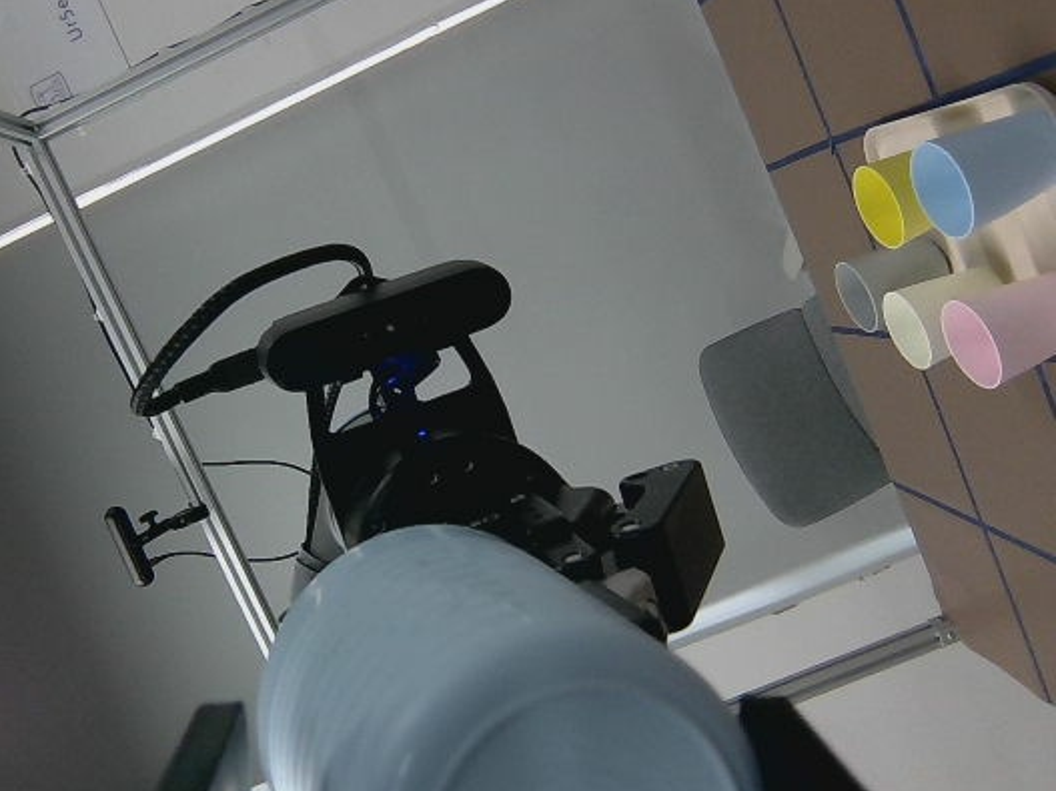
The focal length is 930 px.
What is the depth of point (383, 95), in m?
2.47
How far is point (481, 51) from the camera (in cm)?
243.3
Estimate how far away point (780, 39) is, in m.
1.04
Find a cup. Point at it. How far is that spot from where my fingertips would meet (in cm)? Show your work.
Where the fingertips would meet: at (487, 732), depth ≈ 16.0 cm
Cup: at (972, 175), depth ≈ 64.8 cm
Forward = object depth − fingertip depth = 64.8 − 16.0 = 48.8 cm
Right of the fingertips ≈ 37.4 cm
Down from the fingertips ≈ -21.2 cm
Distance = √(forward² + right² + down²) = √(48.8² + 37.4² + (-21.2)²) = 65.0 cm
